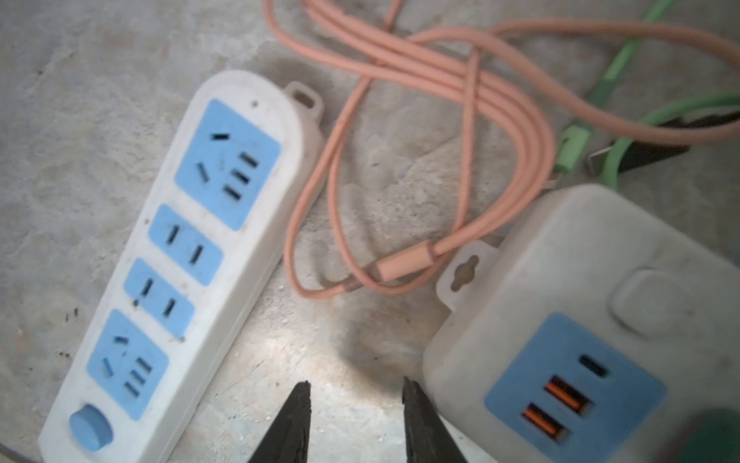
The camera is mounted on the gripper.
<question>If the USB socket block at (x=580, y=320) were nudged slightly leftward in the image, would it get farther sideways from the power strip at (x=180, y=257)?</question>
<answer>No</answer>
<question>If you numbered the power strip at (x=180, y=257) and the USB socket block at (x=580, y=320) from left to right, which would get number 1: the USB socket block at (x=580, y=320) or the power strip at (x=180, y=257)?</question>
<answer>The power strip</answer>
